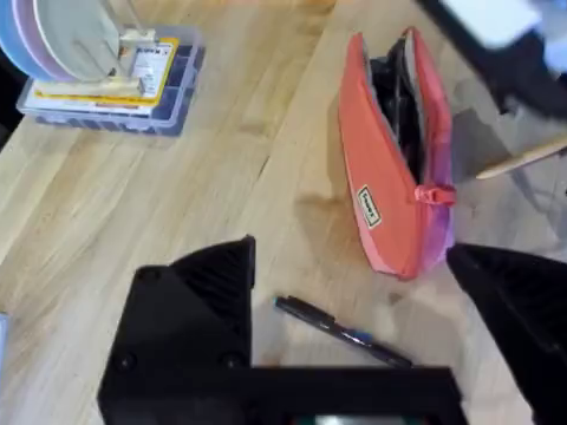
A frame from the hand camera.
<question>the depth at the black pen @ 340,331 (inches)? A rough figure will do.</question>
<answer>15 in</answer>
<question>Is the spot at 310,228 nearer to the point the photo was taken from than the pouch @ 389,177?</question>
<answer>No</answer>
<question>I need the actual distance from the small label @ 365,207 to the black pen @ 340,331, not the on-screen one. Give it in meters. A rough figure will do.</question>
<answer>0.11 m</answer>
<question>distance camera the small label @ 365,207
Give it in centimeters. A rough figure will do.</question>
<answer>40 cm</answer>
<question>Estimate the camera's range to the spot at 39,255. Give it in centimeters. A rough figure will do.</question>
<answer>45 cm</answer>
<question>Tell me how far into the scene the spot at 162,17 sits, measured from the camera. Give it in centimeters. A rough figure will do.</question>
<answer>56 cm</answer>
